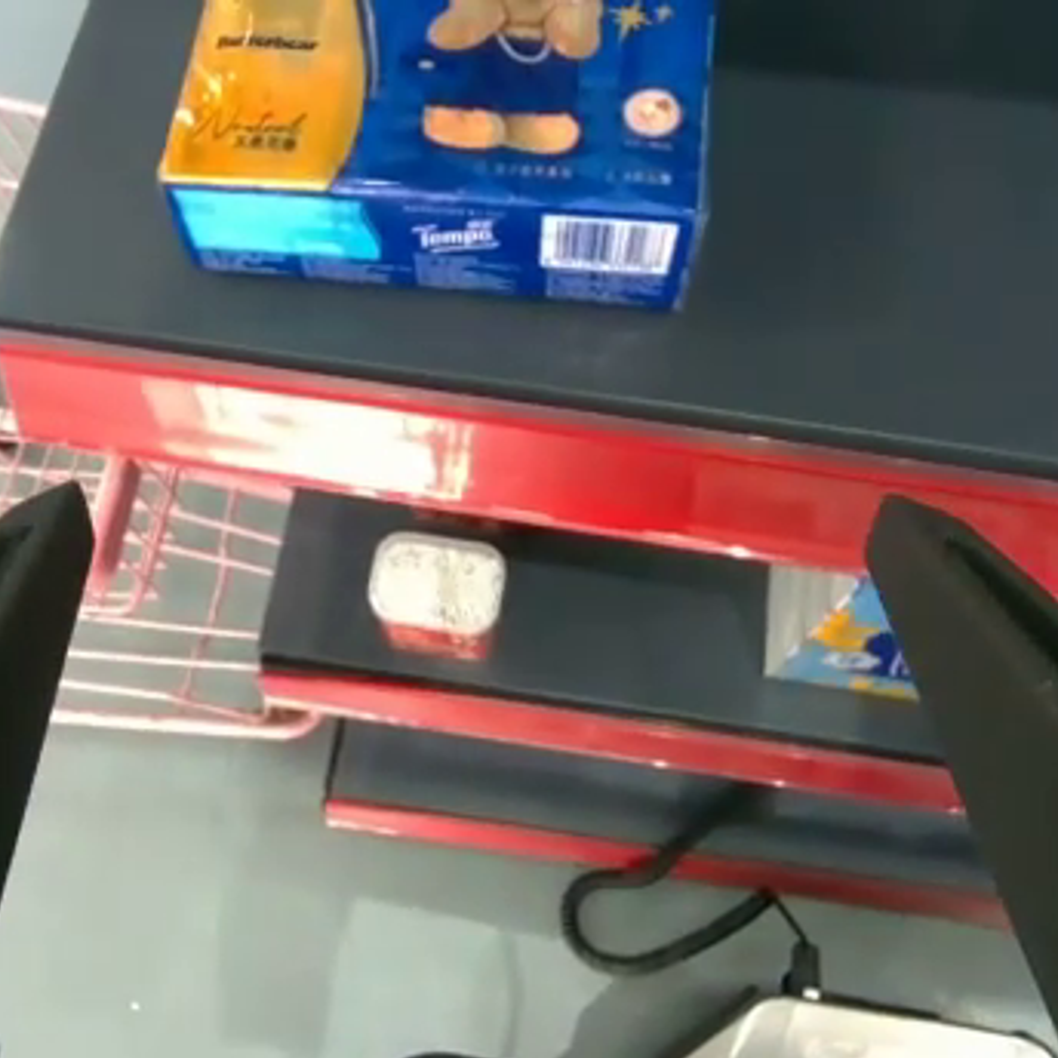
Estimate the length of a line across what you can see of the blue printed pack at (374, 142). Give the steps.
Real size: about 16.0 cm
Edges: (171, 136), (703, 154)
Size in the image = sqrt((703 - 171)^2 + (154 - 136)^2) = 532 px
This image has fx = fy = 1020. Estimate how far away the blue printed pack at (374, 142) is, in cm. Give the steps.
Distance = focal length * real size / size in the image = 1020 * 16.0 / 532 = 30.7 cm
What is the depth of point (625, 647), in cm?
73.8
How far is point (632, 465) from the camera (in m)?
0.330
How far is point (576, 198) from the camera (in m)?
0.292
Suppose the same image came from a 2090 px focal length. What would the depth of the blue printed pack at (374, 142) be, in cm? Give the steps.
Distance = focal length * real size / size in the image = 2090 * 16.0 / 532 = 62.9 cm
